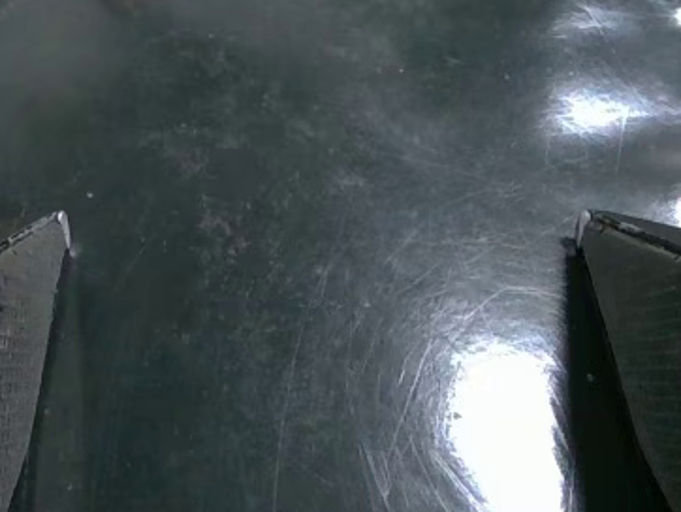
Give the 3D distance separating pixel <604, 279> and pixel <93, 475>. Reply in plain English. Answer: The estimated distance from pixel <93, 475> to pixel <604, 279> is 6.9 cm.
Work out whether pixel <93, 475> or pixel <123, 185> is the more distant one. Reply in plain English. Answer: Depth comparison of pixel <93, 475> and pixel <123, 185>: the farther is pixel <123, 185>.
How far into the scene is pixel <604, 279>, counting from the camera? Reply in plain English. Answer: From the lens, pixel <604, 279> is about 10.0 cm away.
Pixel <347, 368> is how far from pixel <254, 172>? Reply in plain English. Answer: A string stretched from pixel <254, 172> to pixel <347, 368> would measure 3.4 cm.
